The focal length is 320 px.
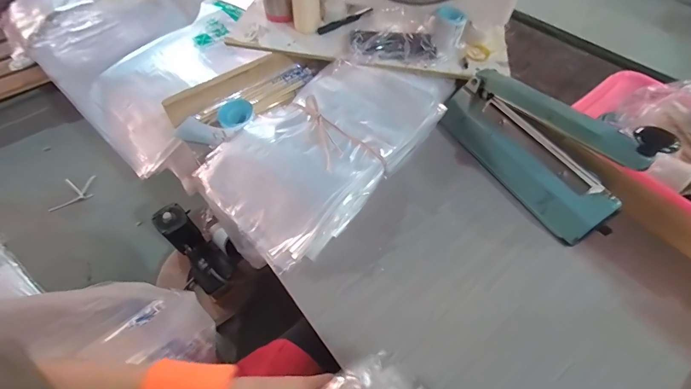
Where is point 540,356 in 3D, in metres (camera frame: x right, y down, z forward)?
(0.249, 0.207, 0.416)

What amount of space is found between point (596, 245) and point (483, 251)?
17.1 centimetres

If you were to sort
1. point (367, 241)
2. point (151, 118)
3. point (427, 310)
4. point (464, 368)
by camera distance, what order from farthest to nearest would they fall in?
point (151, 118) > point (367, 241) > point (427, 310) > point (464, 368)

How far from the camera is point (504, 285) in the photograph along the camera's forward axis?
46.7cm

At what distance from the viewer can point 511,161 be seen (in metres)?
0.530

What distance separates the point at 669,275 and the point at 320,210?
51.2cm

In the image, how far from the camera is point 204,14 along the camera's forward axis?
97.0 centimetres

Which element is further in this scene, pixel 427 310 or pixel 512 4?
pixel 512 4

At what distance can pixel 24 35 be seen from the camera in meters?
1.224

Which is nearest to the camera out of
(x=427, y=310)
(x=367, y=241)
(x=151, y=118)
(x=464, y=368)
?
(x=464, y=368)

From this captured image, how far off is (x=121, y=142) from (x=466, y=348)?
0.863 meters

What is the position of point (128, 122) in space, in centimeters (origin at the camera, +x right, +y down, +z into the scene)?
(-54.2, -18.0, 81.3)

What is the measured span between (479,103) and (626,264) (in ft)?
1.064

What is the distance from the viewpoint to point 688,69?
1.626m

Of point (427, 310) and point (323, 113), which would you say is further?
point (323, 113)

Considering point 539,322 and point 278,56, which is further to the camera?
point 278,56

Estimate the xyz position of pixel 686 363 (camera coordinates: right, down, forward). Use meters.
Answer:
(0.423, 0.209, 0.403)

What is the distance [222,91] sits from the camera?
60.2cm

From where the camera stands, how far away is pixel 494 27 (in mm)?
628

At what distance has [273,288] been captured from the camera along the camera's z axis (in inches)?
34.09

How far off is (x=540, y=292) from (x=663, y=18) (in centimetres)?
213.1

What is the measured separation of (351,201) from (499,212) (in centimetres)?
24.8

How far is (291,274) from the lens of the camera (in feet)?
1.527
